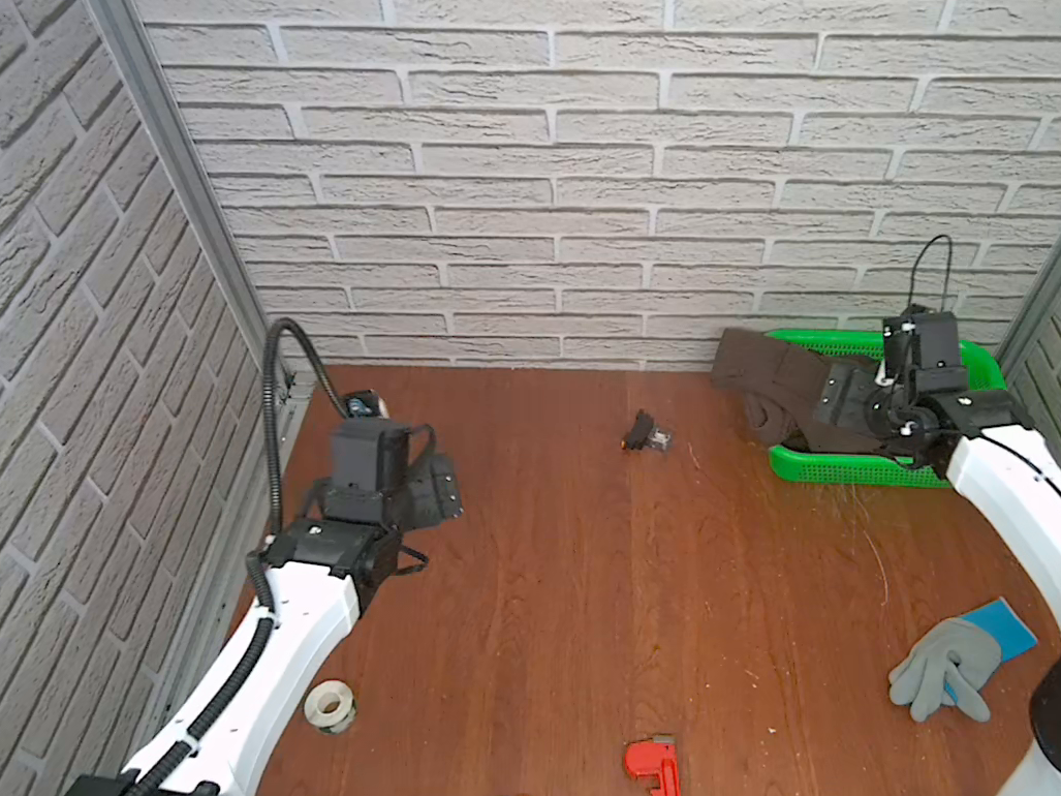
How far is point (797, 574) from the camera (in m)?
1.01
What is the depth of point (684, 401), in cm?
122.8
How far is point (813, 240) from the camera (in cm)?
109.2
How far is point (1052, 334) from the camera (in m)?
1.15
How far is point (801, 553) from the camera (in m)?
1.04
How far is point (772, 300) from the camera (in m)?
1.18
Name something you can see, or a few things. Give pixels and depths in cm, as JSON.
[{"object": "small black metal object", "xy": [643, 434], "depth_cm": 114.7}]
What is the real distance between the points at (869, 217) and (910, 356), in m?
0.45
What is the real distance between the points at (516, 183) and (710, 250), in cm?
29.6
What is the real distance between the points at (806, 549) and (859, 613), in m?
0.11
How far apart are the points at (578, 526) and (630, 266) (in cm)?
39.8
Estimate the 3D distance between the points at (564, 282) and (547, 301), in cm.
4.5
